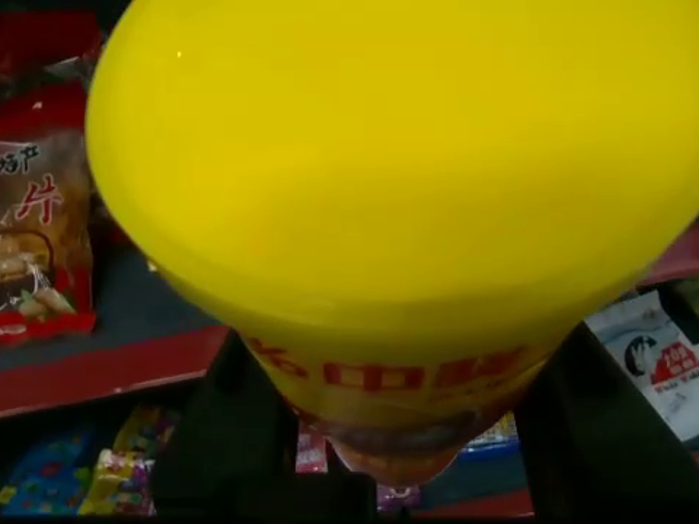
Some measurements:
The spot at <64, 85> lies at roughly 50.8 cm from the camera.
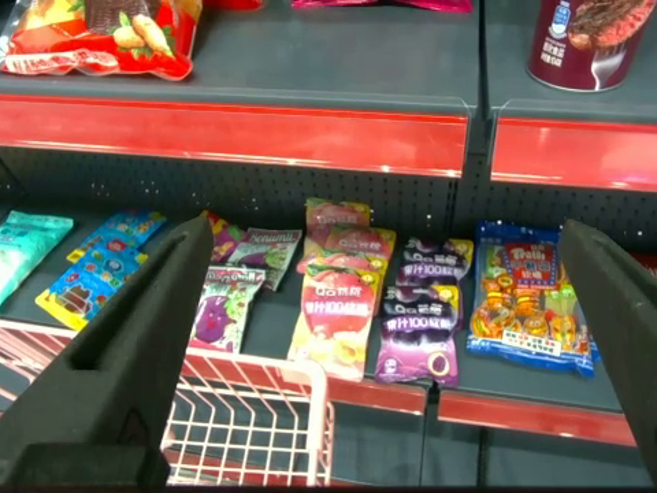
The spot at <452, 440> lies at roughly 85.3 cm from the camera.
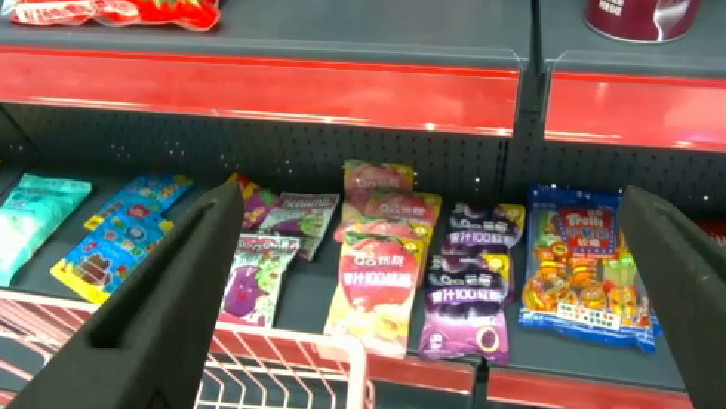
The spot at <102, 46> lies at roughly 35.7 cm from the camera.
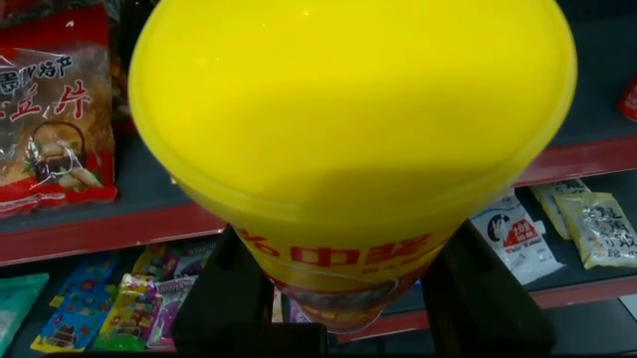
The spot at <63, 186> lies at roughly 37.9 cm from the camera.
